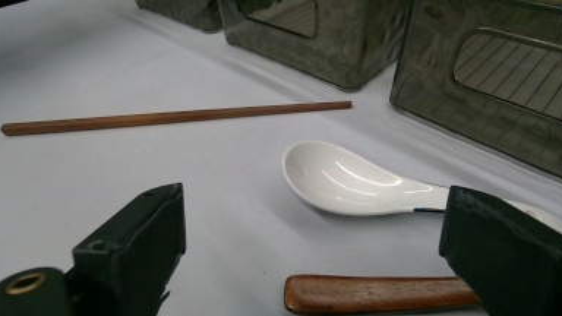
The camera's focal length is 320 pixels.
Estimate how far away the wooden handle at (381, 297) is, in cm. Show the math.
Actual size ≈ 1.3 cm
Opposite edges: (381, 278), (381, 312)
Apparent size = 312 - 278 = 34 px
Depth = focal length × actual size / apparent size = 320 × 1.3 / 34 = 12.2 cm
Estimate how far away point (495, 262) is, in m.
0.073
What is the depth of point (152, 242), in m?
0.069
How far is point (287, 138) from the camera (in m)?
0.204
